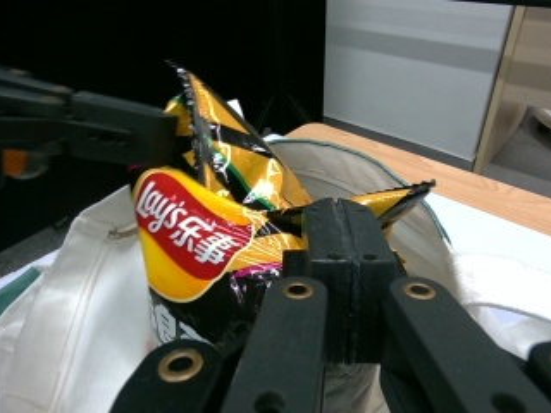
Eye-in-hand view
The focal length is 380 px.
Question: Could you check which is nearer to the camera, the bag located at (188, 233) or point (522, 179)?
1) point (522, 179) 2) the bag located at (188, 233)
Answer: 2

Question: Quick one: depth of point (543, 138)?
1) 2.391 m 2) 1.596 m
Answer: 2

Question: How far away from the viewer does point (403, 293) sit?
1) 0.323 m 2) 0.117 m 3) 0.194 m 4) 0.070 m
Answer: 4

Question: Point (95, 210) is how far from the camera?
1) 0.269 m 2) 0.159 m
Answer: 1

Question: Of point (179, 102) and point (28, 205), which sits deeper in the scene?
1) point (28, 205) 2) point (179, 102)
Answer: 1

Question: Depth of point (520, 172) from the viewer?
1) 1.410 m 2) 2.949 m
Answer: 1

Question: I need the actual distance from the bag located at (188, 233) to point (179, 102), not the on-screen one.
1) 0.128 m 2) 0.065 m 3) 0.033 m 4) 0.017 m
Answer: 2

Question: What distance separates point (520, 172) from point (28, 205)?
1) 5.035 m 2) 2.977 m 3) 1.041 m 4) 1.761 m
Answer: 4

